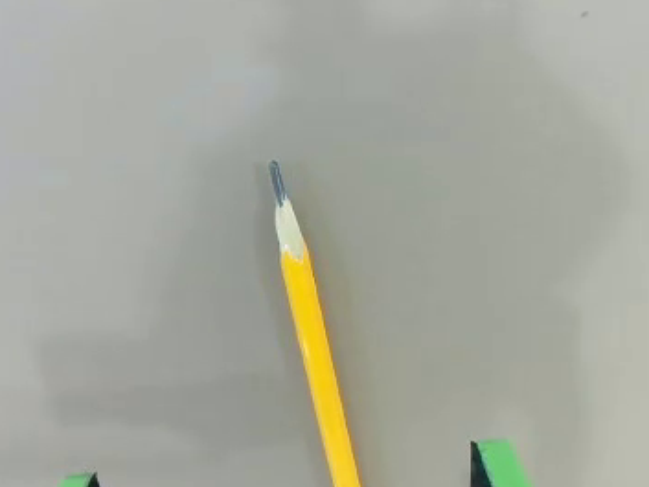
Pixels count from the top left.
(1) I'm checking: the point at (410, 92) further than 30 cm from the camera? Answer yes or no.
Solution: no
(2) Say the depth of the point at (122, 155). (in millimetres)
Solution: 173 mm
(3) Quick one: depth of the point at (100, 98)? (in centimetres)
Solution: 16.9 cm
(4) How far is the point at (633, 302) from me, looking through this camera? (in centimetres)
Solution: 17.7 cm
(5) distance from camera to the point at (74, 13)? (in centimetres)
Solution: 16.3 cm
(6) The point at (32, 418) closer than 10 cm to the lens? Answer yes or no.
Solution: no
